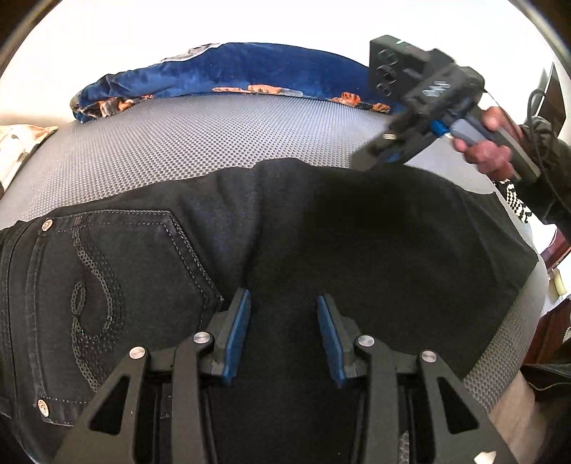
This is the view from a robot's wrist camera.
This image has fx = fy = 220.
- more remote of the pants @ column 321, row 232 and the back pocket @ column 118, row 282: The pants
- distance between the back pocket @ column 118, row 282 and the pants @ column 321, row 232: 13.2 cm
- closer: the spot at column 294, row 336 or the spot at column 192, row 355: The spot at column 192, row 355
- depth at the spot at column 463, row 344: 10.7 cm
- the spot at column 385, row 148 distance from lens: 17.9 cm
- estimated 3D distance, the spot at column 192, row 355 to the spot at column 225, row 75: 43.0 cm
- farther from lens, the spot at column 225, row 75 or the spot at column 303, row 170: The spot at column 225, row 75
